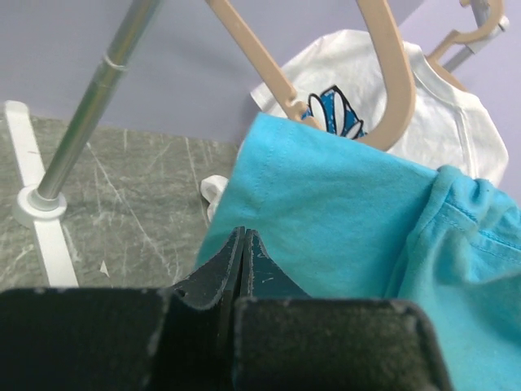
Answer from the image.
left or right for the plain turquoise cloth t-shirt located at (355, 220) The answer is right.
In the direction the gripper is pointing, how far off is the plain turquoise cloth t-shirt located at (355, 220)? That'd be 13 mm.
